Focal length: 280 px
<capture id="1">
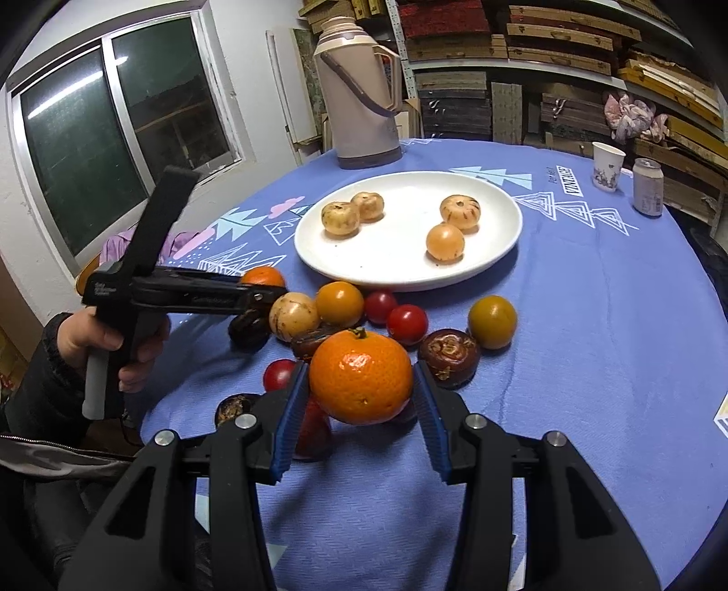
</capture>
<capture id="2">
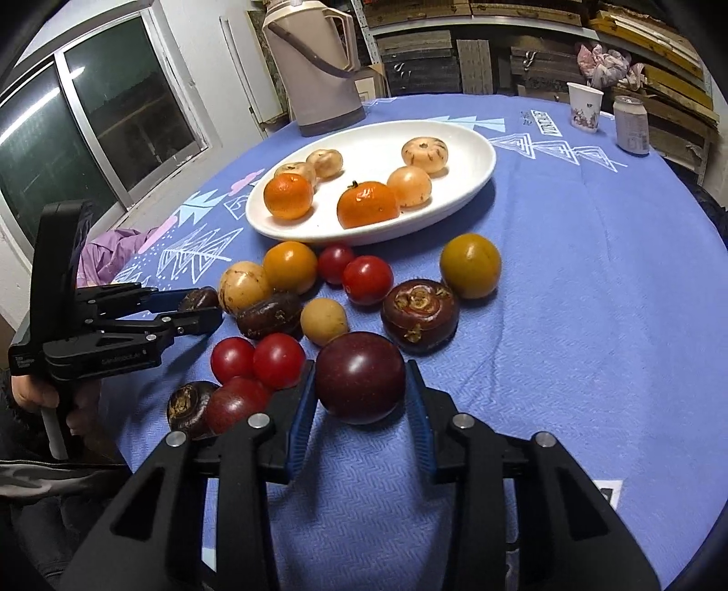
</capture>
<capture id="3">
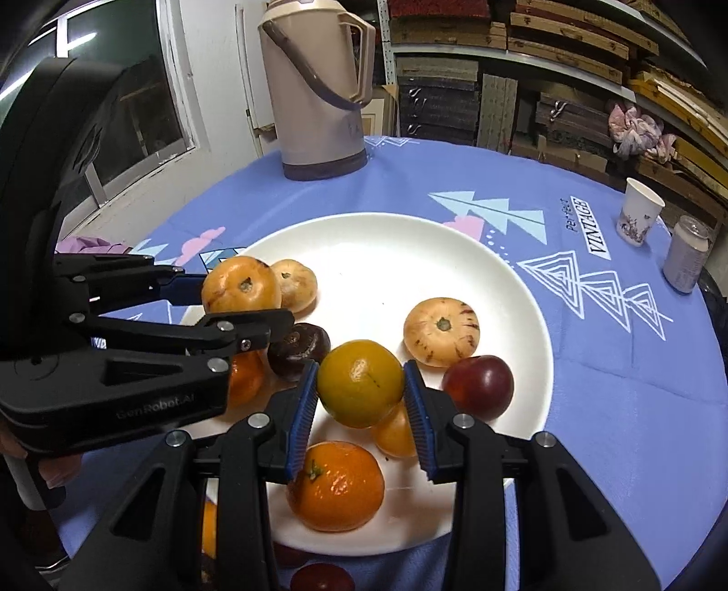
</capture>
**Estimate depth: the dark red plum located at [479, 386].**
122 millimetres

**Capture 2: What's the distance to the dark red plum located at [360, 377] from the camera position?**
103 millimetres

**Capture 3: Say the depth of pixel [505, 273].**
185 millimetres

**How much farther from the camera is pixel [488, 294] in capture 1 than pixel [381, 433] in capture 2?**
105 millimetres

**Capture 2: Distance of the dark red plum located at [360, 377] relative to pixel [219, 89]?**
1694 millimetres

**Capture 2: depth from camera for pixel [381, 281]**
160 millimetres

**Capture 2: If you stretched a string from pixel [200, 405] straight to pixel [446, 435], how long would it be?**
133 millimetres

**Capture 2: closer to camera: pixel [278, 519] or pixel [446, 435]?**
pixel [446, 435]

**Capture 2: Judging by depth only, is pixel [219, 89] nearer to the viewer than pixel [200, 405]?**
no

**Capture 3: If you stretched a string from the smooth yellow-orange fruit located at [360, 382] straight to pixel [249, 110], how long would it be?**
1607 millimetres

